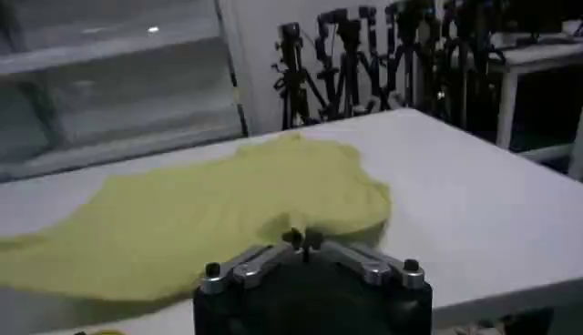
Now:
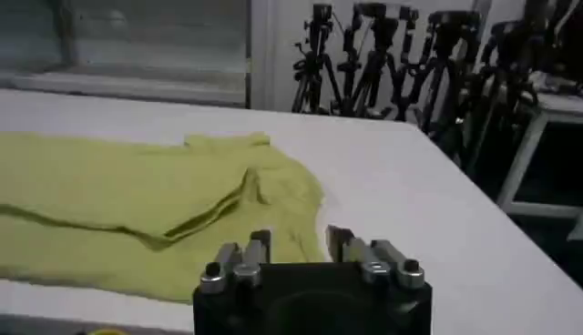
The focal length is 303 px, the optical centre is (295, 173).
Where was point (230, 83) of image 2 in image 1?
[219, 118]
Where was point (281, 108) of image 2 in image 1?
[272, 130]
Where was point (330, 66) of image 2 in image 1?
[309, 78]
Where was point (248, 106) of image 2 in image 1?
[246, 134]
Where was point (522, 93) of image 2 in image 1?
[489, 55]
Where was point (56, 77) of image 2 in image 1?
[51, 158]
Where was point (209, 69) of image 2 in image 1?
[193, 111]
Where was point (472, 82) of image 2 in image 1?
[441, 57]
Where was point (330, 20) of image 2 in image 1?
[300, 36]
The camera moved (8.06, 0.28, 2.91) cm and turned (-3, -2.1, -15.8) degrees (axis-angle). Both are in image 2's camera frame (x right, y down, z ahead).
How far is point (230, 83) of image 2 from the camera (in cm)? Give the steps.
Match in image 1: (219, 118)
Lens distortion: small
Without the rotation = (219, 118) rotated by (3, 2.1, 15.8) degrees = (250, 85)
Shift in x = 250 - 230 = 20 px
Pixels from centre = 250 - 295 = -45 px
Depth = (focal length × move right - pixels from centre × move ahead) / shift = (303 × 8.06 - (-45) × 2.91) / 20 = (2442.18 - (-130.95)) / 20 = 2573.13 / 20 = 128.7 cm
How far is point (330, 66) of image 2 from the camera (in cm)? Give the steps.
Match in image 1: (309, 78)
Lens distortion: small
Without the rotation = (309, 78) rotated by (3, 2.1, 15.8) degrees = (348, 69)
Shift in x = 348 - 330 = 18 px
Pixels from centre = 348 - 295 = 53 px
Depth = (focal length × move right - pixels from centre × move ahead) / shift = (303 × 8.06 - 53 × 2.91) / 18 = (2442.18 - 154.23) / 18 = 2287.95 / 18 = 127.1 cm
